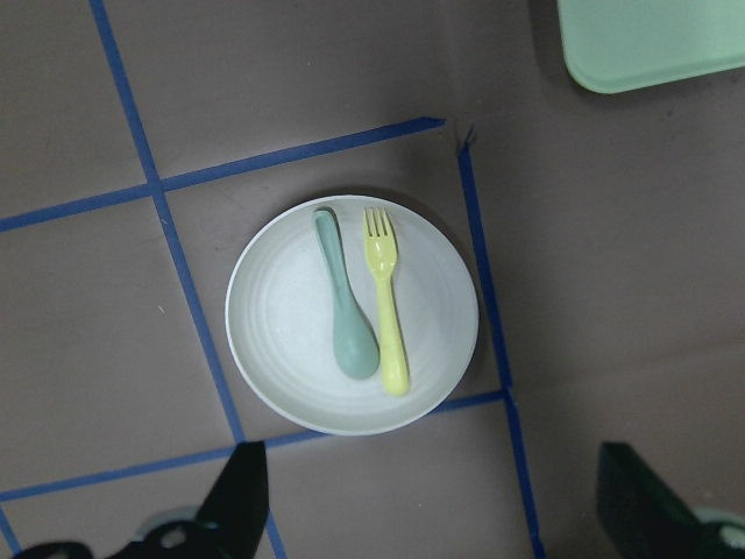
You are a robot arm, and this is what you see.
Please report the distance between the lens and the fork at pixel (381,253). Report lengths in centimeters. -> 43.6 centimeters, roughly.
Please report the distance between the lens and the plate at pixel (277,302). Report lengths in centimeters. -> 45.9 centimeters, roughly.
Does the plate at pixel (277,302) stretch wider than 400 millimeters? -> No.
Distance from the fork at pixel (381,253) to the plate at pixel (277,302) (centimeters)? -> That's roughly 9.9 centimeters.
